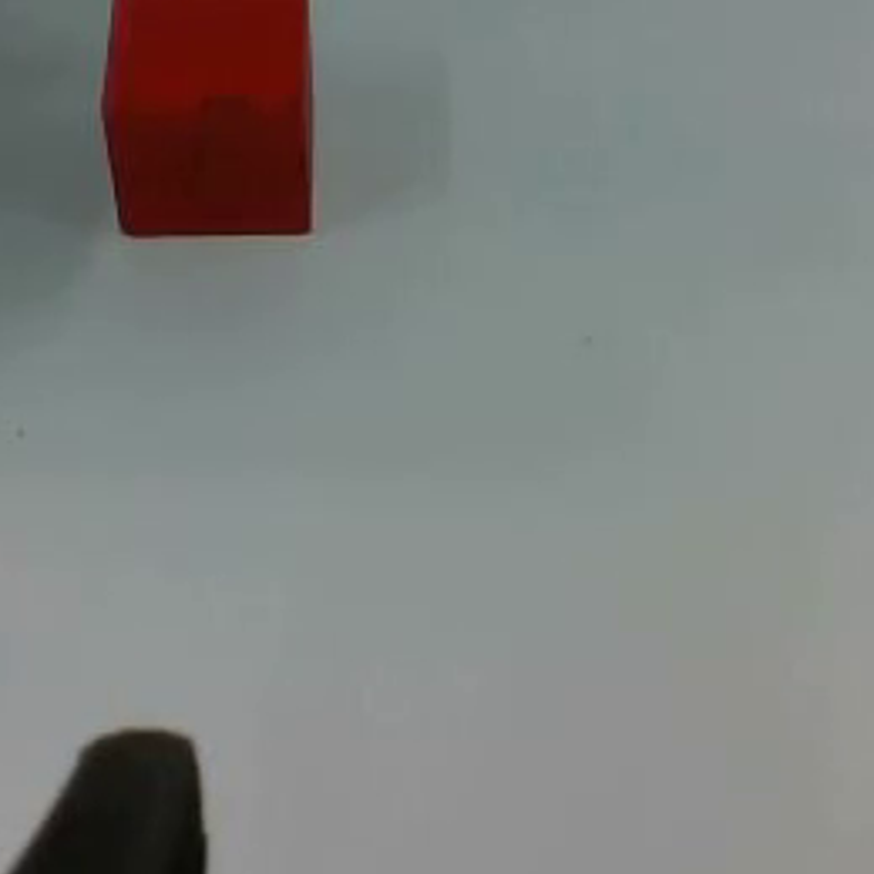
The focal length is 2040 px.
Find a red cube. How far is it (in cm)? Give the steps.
Location: (210, 45)
Endpoints: (105, 100), (307, 100)
Size in pixels = 307 - 105 = 202 px
Actual size ≈ 4.8 cm
Depth = focal length × actual size / size in pixels = 2040 × 4.8 / 202 = 48.5 cm
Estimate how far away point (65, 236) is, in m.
0.522
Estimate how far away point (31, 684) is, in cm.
43.9
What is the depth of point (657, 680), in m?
0.434
